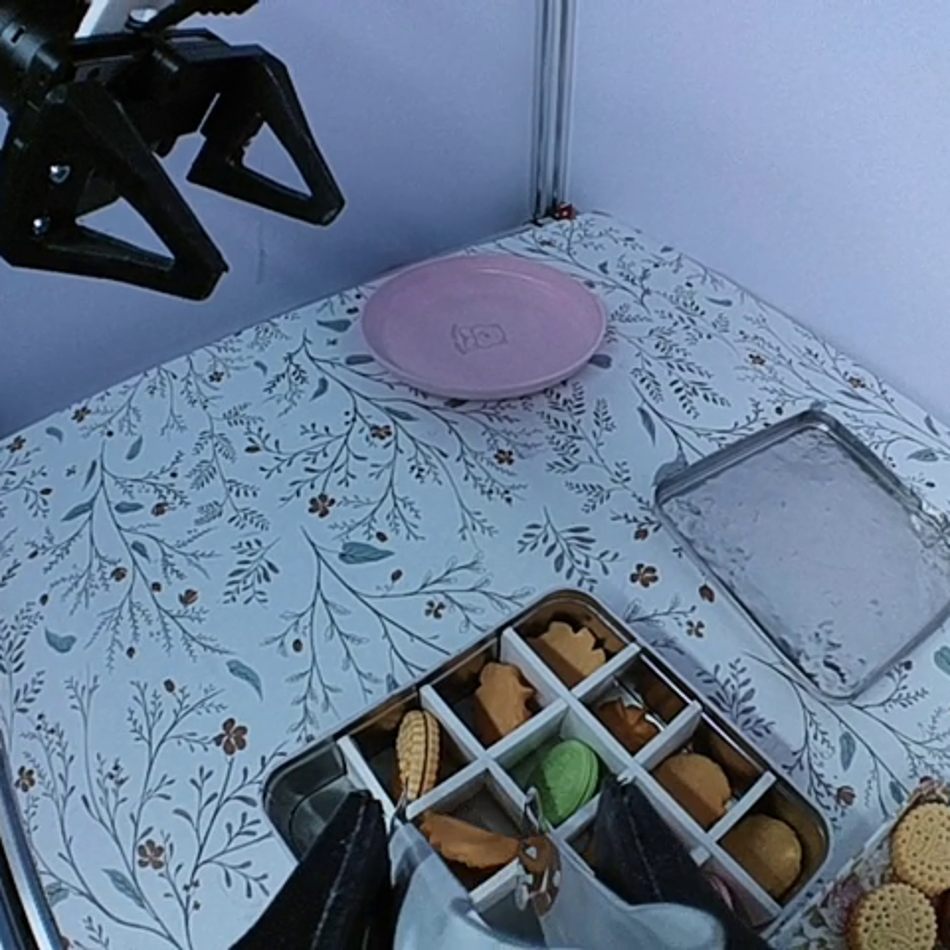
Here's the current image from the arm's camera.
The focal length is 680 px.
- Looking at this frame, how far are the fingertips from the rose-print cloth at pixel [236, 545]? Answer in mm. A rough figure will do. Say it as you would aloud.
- three hundred forty-eight millimetres
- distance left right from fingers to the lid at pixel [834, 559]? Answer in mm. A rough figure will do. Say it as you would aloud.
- right: two hundred twenty-three millimetres
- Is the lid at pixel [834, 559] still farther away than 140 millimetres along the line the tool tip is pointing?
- yes
